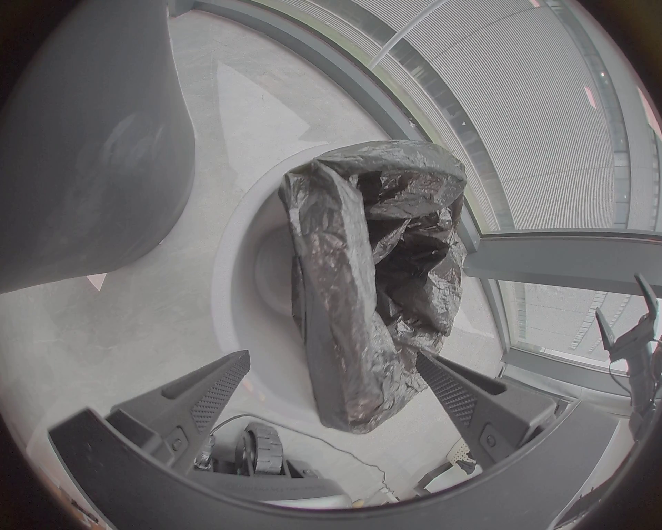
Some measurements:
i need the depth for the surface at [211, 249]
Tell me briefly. Somewhere near 27.5cm.
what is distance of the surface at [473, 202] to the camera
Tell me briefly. Its depth is about 50.4cm.
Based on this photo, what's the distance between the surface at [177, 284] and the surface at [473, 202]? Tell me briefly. Roughly 84.7cm in a straight line.
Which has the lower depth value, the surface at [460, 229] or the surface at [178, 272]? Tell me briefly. The surface at [178, 272] is in front.
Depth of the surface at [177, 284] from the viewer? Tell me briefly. That's 25.1cm.
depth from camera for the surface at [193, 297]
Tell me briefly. Roughly 26.4cm from the viewpoint.
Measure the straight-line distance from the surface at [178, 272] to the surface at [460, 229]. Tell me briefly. Straight line: 80.9cm.
